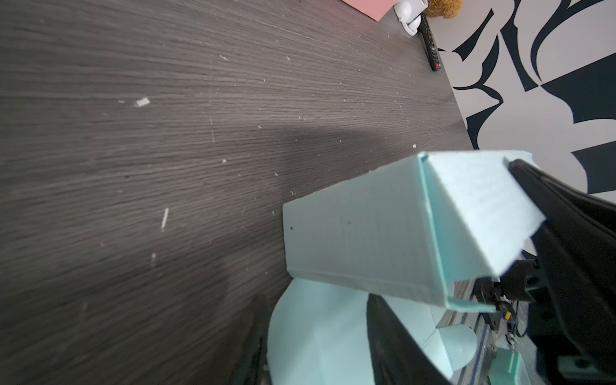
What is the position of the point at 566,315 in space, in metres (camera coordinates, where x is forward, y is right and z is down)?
(0.098, 0.115, 0.056)

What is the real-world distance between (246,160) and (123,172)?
60 mm

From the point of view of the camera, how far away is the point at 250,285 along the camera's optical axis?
121 millimetres

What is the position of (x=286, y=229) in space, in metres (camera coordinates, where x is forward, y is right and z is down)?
(0.139, -0.018, 0.027)

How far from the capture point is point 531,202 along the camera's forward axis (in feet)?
0.353

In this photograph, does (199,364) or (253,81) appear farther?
(253,81)

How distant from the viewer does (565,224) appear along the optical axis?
0.097 m

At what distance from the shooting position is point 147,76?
114 millimetres

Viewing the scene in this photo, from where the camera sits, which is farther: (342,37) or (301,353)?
(342,37)

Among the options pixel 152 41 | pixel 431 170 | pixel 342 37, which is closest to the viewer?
pixel 431 170

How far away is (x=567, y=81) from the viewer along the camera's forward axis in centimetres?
49.6

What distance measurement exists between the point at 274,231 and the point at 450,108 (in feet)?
1.876

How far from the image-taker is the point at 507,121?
0.581m

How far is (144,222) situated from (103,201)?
17mm

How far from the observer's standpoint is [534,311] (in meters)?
0.145

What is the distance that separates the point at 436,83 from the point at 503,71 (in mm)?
233

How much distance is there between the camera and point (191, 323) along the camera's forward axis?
0.328 feet
